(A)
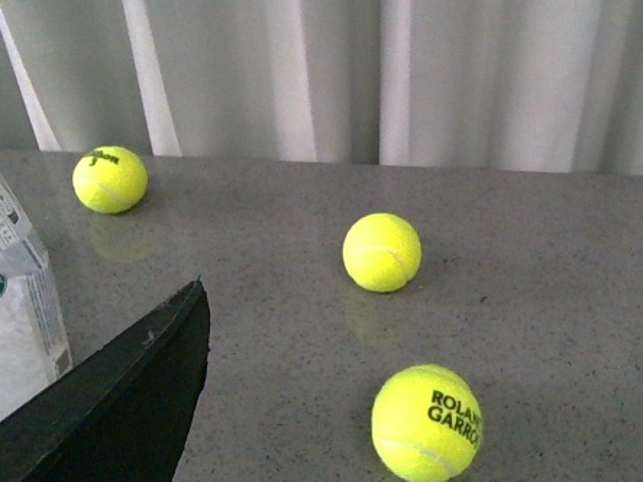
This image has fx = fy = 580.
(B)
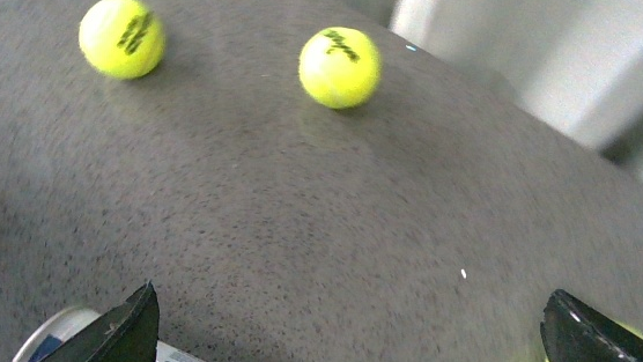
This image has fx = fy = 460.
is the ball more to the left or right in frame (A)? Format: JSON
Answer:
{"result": "right"}
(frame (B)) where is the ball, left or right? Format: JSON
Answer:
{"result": "left"}
